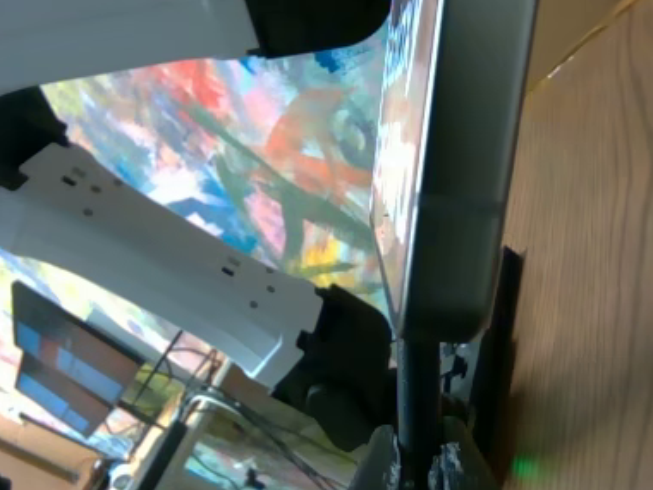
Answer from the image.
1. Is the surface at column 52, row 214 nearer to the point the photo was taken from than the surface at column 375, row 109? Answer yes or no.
yes
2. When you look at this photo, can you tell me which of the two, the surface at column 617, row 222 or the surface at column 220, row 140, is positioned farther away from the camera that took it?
surface at column 220, row 140
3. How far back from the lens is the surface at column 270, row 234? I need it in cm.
128.2
